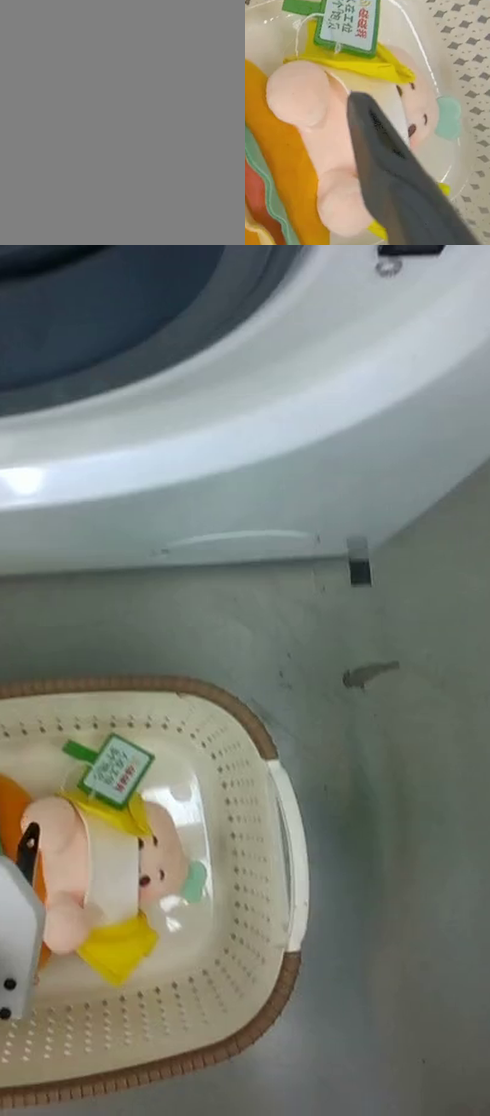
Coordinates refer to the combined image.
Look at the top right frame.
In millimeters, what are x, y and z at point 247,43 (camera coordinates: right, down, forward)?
(-87, -56, 270)

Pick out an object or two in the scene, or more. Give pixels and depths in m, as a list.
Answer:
- plush laundry [257, 164]: 0.194 m

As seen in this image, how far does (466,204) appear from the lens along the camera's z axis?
12.18 inches

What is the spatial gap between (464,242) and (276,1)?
22.7 centimetres

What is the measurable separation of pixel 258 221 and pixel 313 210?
0.032 m

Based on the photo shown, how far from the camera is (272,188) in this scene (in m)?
0.199

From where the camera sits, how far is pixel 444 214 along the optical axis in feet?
0.242

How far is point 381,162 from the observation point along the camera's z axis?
0.084 m

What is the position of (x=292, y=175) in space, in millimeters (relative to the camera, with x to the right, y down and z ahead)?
(-41, 29, 211)

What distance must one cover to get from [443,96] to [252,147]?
0.508ft

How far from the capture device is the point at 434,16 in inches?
11.38

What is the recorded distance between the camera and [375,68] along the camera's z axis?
23.3 cm

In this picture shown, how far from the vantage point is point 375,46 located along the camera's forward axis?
23.6 cm

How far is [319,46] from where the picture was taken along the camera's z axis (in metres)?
0.229

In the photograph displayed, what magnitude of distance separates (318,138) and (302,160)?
15 millimetres
